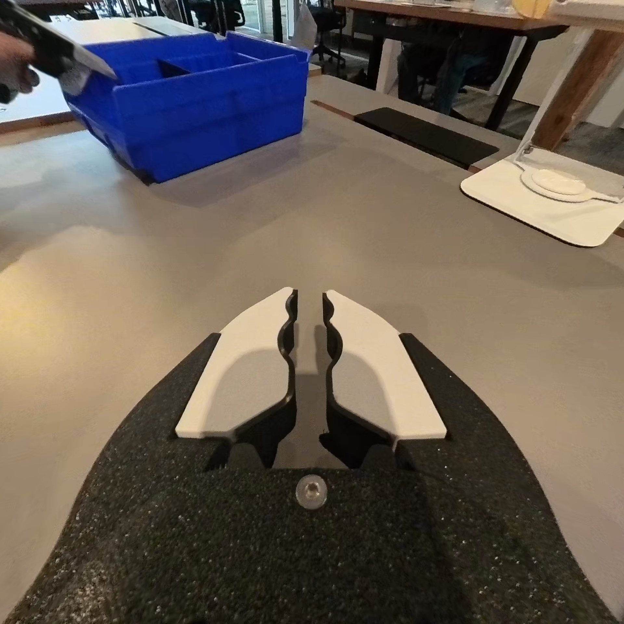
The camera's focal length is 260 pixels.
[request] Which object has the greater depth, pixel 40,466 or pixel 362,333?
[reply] pixel 40,466
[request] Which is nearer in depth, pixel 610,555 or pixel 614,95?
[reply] pixel 610,555
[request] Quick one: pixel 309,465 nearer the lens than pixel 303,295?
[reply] yes
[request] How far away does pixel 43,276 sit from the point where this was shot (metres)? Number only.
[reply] 0.244
